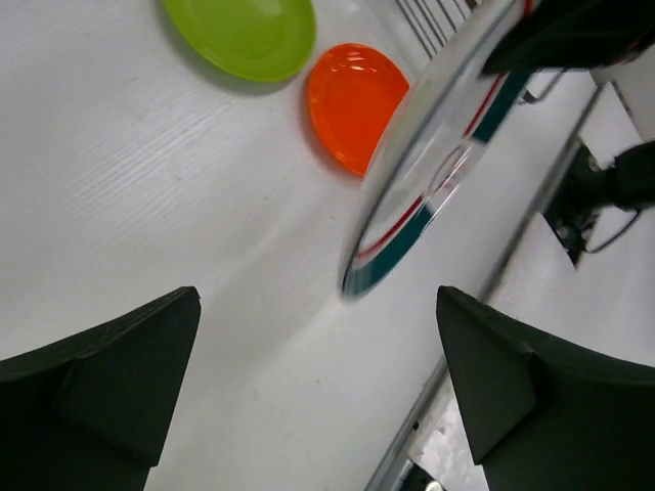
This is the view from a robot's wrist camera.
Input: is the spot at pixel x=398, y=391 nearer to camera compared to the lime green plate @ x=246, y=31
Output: nope
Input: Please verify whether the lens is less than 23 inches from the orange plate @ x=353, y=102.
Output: yep
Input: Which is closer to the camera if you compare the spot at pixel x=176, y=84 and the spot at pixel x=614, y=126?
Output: spot at pixel x=176, y=84
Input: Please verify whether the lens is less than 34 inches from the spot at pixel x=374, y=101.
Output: yep
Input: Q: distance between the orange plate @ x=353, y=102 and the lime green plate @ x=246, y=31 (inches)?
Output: 5.1
